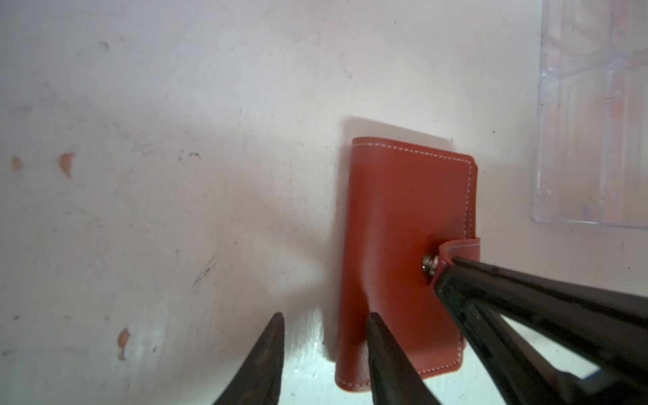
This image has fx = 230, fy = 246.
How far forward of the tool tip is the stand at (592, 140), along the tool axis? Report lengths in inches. 4.6
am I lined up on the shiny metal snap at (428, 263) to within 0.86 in No
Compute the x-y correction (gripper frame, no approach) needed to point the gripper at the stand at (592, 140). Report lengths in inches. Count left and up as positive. -8.4, 1.8
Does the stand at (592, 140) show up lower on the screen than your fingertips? No
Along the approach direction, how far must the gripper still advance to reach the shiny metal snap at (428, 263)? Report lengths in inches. 1.0
